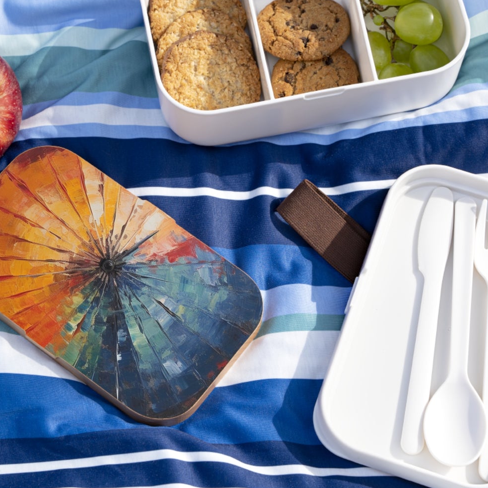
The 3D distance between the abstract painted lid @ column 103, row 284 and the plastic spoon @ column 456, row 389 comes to 20.5 cm.
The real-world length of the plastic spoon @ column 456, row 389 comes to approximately 14.5 cm.
